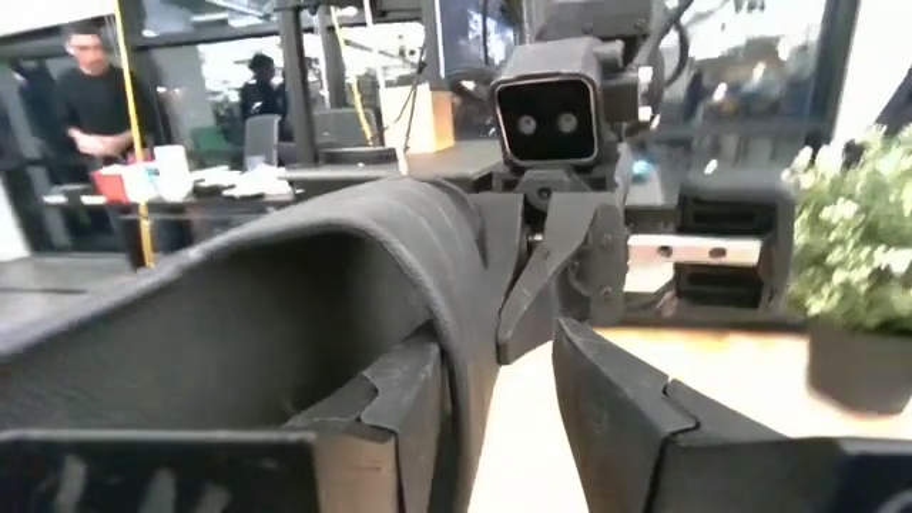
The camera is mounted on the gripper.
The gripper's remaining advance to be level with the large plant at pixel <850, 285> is 8 in.
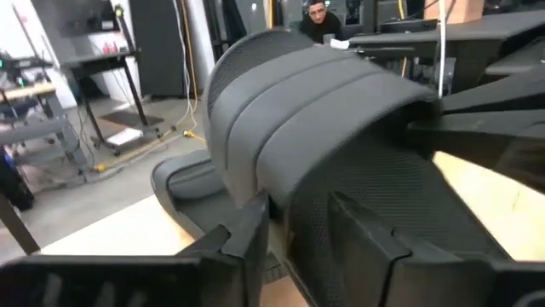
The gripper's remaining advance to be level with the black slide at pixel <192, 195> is 6 in.
